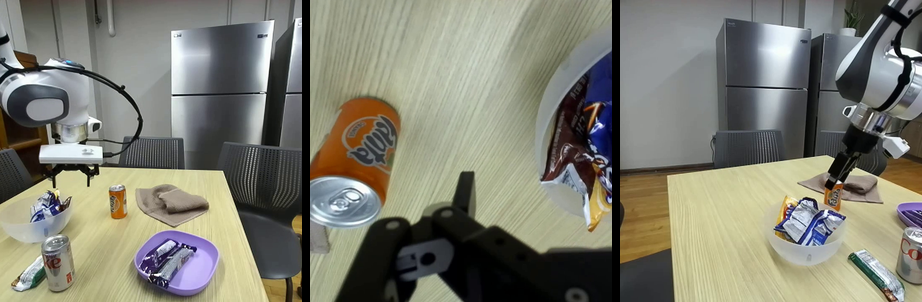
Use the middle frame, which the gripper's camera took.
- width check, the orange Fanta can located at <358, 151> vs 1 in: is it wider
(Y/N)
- Y
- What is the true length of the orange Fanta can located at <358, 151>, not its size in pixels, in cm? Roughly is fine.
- 11 cm
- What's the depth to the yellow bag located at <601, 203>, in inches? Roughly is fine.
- 10 in
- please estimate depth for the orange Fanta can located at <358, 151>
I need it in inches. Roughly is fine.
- 9 in
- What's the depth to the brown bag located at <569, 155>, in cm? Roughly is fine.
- 25 cm
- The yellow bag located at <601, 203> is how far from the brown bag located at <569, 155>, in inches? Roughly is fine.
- 2 in
